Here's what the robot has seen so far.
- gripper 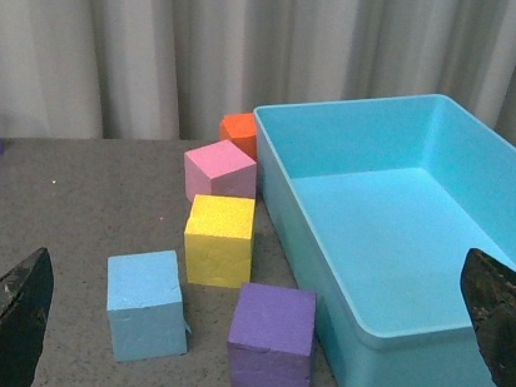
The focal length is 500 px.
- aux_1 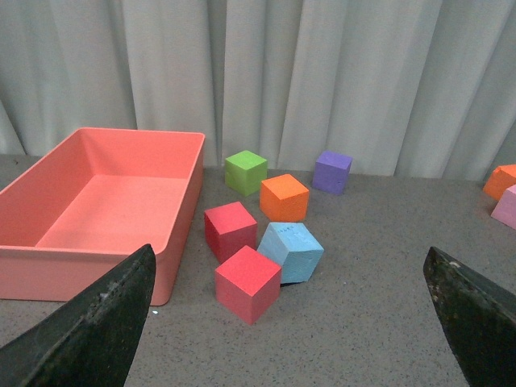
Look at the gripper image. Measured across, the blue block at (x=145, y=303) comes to 5.7 cm.
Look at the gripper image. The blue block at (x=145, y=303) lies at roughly 37.4 cm from the camera.
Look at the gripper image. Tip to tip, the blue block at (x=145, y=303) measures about 8.4 cm.
